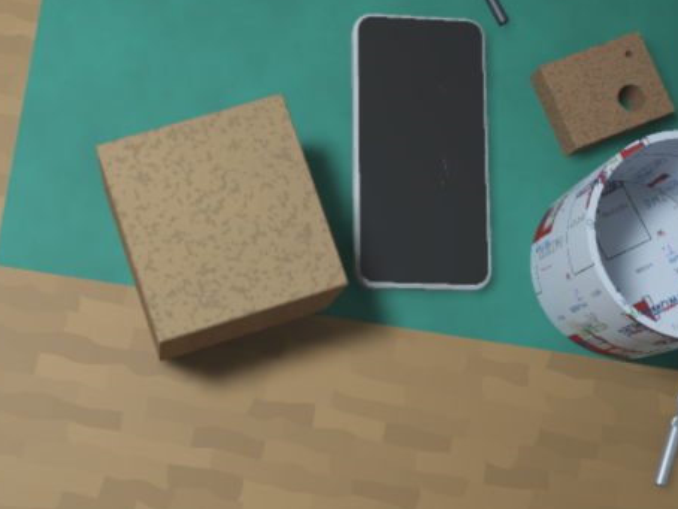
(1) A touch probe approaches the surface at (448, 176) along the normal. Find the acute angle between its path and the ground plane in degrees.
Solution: 90°.
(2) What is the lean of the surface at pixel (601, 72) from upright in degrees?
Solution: 90°.
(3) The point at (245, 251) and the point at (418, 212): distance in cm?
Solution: 12 centimetres.
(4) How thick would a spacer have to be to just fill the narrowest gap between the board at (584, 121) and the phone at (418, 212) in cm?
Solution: 3 centimetres.
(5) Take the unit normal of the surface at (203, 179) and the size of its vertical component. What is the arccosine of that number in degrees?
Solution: 0°.
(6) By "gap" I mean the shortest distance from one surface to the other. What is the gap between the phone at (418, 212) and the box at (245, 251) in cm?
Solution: 2 centimetres.
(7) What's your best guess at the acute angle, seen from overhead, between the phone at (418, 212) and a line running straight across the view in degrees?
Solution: 89°.
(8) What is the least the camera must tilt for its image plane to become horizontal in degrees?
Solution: 17°.
